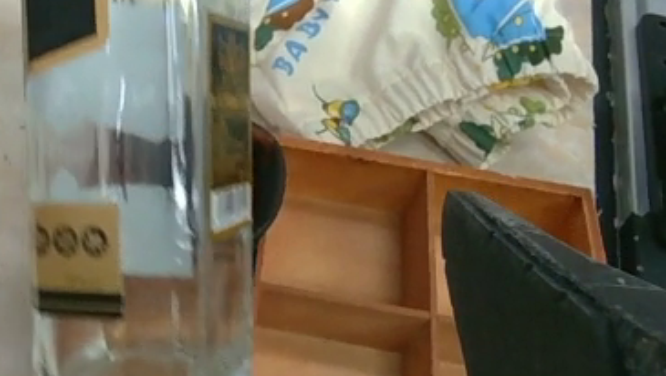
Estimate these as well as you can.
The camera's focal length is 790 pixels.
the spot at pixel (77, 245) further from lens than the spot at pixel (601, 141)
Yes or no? No.
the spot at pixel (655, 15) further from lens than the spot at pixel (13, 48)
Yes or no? Yes.
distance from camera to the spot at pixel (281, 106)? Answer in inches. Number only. 17.9
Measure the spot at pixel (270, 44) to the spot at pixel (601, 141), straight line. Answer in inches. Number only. 9.0
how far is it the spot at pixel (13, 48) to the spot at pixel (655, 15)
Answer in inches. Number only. 17.9
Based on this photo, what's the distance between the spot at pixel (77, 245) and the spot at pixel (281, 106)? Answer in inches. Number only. 9.4
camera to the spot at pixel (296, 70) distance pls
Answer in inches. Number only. 18.6
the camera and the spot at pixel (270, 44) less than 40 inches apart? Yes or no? Yes.
